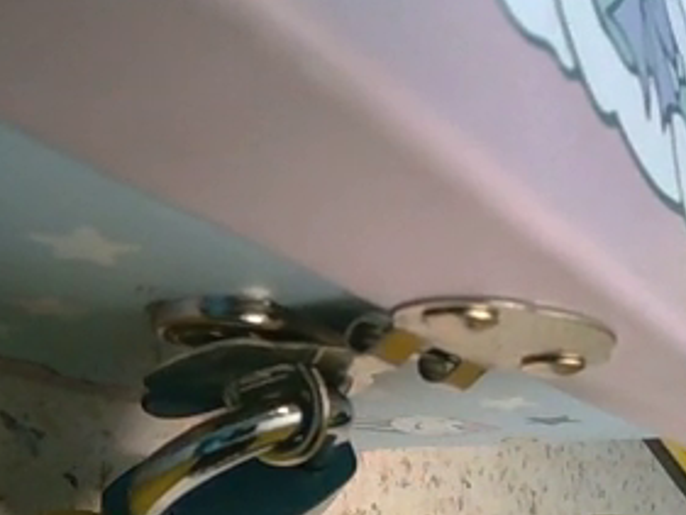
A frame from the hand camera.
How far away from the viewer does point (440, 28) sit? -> Its depth is about 4.2 cm.
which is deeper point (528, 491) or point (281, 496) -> The farther one is point (528, 491).
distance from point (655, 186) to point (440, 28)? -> Somewhere around 3.2 cm.
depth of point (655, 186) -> It's roughly 6.8 cm from the lens.
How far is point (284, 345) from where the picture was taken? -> 7.7 cm or so.
